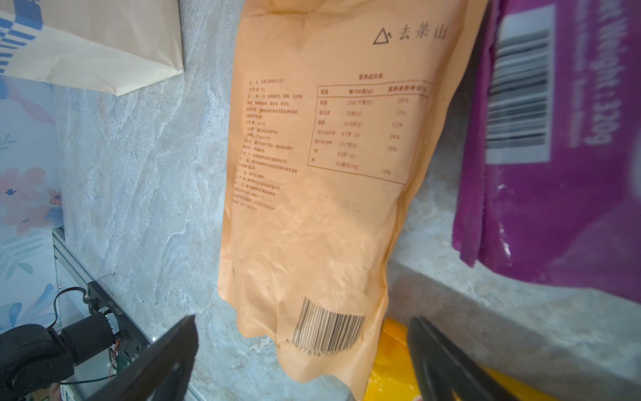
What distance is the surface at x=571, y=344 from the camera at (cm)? 12.2 cm.
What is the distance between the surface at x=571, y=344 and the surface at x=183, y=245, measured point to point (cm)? 34.1 cm.
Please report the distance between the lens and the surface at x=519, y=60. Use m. 0.077 m.
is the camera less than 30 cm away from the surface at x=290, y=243 Yes.
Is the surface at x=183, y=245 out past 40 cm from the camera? No.
